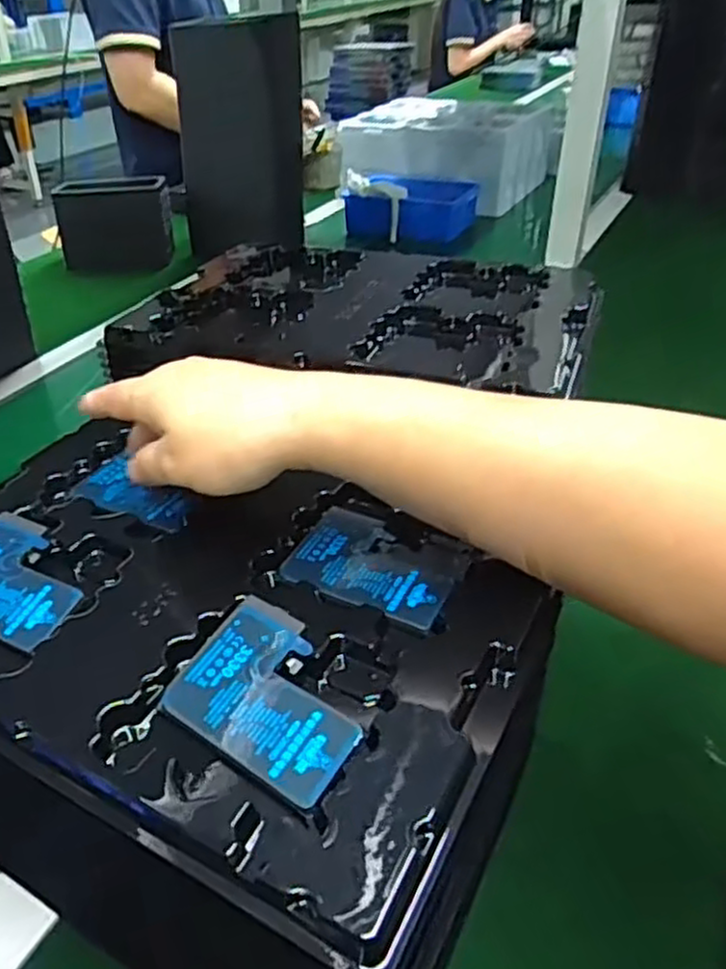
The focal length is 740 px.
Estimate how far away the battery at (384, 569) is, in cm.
34.8
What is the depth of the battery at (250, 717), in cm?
28.3
